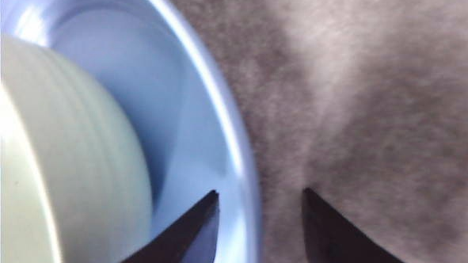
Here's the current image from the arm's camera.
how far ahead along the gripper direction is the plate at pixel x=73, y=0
About 6.4 cm.
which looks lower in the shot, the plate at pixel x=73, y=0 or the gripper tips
The gripper tips.
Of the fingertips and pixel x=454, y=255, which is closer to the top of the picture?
The fingertips.
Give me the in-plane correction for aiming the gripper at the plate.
8.4 cm to the left and 6.2 cm up.
